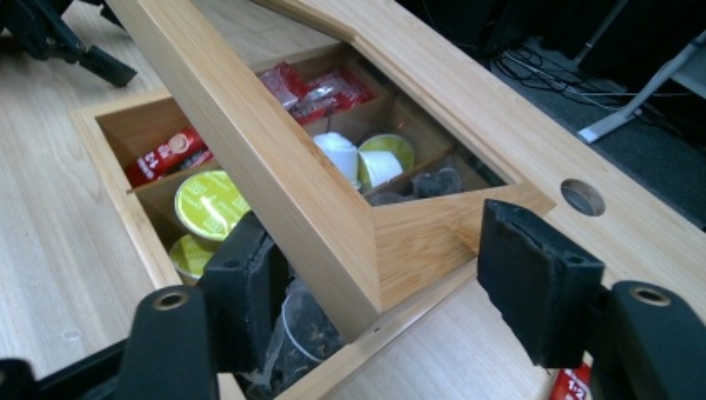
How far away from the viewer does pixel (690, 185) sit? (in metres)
Looks like 1.488 m.
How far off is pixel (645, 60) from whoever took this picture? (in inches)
It's about 66.8 in away.
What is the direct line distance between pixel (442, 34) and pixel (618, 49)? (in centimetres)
Around 87.5 cm, point to point.
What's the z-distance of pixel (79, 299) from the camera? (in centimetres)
Roughly 23.3 cm.
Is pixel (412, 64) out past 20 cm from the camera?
yes
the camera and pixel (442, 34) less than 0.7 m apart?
no
